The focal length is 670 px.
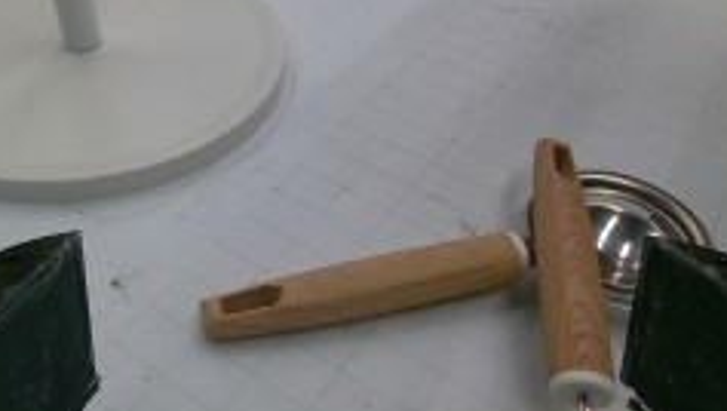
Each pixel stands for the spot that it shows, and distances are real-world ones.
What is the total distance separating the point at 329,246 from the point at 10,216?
13.2cm

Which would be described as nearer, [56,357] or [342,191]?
[56,357]

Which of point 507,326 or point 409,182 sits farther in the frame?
point 409,182

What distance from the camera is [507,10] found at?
42.6cm

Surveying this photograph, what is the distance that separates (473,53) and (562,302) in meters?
0.199

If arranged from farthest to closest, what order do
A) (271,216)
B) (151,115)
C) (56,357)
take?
1. (151,115)
2. (271,216)
3. (56,357)

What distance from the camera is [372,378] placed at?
23.1 centimetres

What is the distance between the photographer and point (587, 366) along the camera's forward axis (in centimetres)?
20.9

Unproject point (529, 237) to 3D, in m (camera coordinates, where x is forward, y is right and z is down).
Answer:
(0.281, 0.067, 0.014)

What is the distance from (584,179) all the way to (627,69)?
12.9 centimetres

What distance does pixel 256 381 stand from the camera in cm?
22.3

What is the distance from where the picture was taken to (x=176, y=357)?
0.739 feet

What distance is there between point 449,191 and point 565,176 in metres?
0.049

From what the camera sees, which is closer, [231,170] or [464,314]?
[464,314]

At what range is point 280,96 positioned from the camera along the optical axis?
338mm

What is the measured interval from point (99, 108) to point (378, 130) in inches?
5.21

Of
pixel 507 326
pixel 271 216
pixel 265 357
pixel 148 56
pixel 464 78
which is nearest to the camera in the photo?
pixel 265 357

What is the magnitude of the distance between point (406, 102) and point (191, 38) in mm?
117

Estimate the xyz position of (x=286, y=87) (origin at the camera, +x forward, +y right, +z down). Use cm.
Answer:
(34.4, -4.0, -6.1)

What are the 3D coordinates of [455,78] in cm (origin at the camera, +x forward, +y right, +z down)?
(36.8, 4.8, -6.8)

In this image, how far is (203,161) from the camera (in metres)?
0.293

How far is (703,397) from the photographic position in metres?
0.074

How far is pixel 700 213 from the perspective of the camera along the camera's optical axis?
314 mm
